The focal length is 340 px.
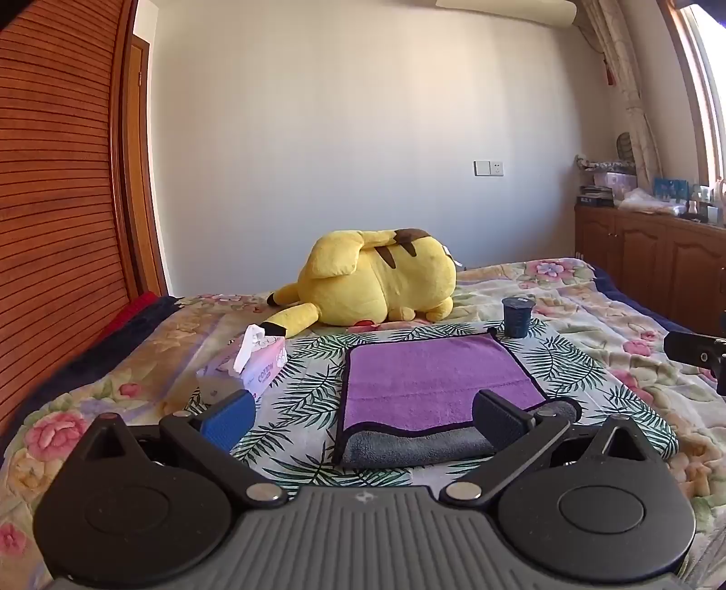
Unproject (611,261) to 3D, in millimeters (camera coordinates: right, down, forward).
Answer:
(1288, -281, 1422)

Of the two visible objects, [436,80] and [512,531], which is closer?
[512,531]

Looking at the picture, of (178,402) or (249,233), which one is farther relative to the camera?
(249,233)

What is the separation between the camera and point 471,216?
67.49 inches

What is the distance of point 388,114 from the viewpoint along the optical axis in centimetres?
153.0

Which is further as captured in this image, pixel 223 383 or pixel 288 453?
pixel 223 383

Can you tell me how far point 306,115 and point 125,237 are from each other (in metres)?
1.174

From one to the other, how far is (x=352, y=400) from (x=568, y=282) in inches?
33.23

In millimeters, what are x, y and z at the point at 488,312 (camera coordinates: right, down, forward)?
(299, -4, 791)

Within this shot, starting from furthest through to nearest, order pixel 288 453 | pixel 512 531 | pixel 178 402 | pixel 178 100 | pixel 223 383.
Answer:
1. pixel 178 100
2. pixel 178 402
3. pixel 223 383
4. pixel 288 453
5. pixel 512 531

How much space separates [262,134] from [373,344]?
1466 mm

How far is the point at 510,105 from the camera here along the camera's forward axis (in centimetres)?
150.1

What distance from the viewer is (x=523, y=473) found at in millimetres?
65

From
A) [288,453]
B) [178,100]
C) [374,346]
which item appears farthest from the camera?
[178,100]

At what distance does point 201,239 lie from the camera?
67.60 inches

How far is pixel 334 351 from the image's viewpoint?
61.7 centimetres

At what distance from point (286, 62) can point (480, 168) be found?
1209 millimetres

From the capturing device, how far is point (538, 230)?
1732 mm

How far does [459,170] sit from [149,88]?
1.907 metres

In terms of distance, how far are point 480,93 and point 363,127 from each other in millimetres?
689

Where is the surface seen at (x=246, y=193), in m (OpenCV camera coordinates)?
(-0.643, -0.648, 1.644)

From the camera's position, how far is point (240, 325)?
0.811m

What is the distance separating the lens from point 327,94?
58.41 inches
